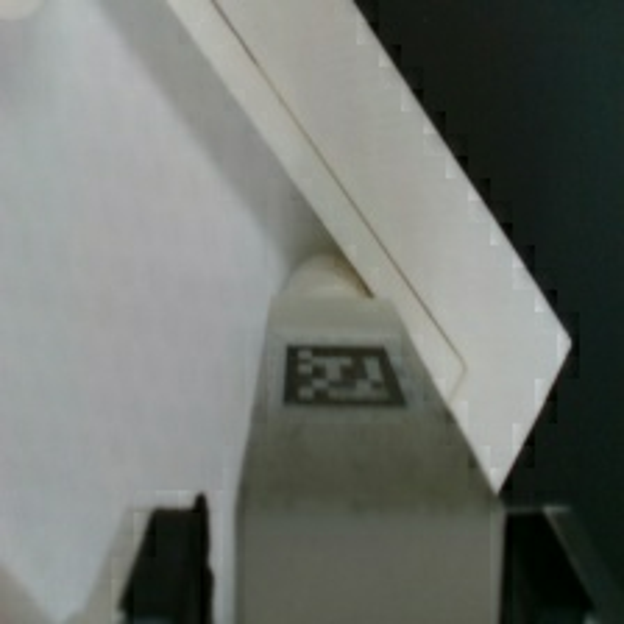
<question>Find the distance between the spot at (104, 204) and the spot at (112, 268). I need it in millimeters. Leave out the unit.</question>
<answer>11</answer>
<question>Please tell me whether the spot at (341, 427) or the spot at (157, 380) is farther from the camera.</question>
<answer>spot at (157, 380)</answer>
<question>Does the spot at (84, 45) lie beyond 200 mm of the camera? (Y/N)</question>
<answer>N</answer>
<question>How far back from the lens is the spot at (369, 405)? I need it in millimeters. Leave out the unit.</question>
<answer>70</answer>
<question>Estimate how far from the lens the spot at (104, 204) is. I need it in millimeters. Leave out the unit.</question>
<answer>132</answer>
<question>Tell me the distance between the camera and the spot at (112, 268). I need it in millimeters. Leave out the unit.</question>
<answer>135</answer>
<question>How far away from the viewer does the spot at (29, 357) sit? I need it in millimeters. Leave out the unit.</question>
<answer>138</answer>
